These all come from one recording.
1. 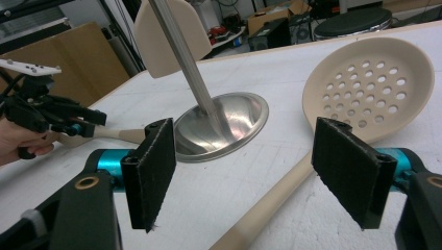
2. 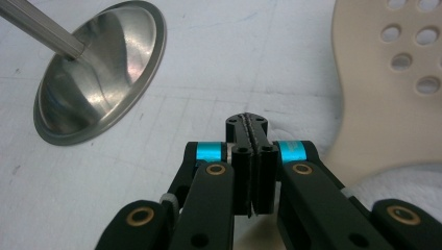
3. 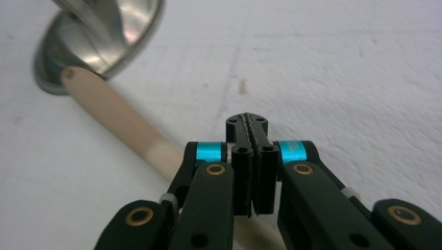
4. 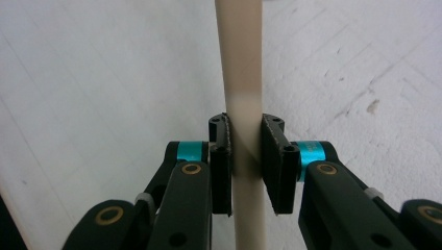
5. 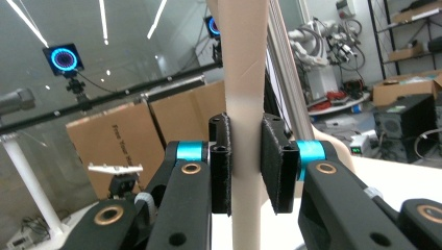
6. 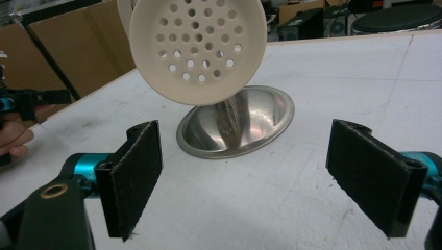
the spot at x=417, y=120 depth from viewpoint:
189 mm.
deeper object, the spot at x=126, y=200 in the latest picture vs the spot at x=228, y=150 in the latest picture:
The spot at x=228, y=150 in the latest picture.
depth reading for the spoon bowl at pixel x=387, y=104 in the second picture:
79 mm.
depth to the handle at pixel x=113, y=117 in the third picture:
143 mm.
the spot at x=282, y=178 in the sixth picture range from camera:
184 mm.
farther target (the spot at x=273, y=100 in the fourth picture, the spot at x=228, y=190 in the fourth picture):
The spot at x=273, y=100 in the fourth picture.
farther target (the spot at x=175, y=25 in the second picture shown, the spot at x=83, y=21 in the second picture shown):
The spot at x=83, y=21 in the second picture shown.
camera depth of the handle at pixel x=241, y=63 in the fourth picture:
83 mm.
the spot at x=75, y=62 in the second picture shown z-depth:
188 mm.
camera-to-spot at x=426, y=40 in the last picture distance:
289 mm.
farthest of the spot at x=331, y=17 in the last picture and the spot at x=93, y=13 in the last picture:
The spot at x=93, y=13 in the last picture.
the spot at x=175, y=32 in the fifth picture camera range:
2903 mm.
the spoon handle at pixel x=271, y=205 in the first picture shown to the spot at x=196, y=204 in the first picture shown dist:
75 mm.
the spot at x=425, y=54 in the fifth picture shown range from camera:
2349 mm.
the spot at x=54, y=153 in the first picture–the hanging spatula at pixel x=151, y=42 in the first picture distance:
315 mm.
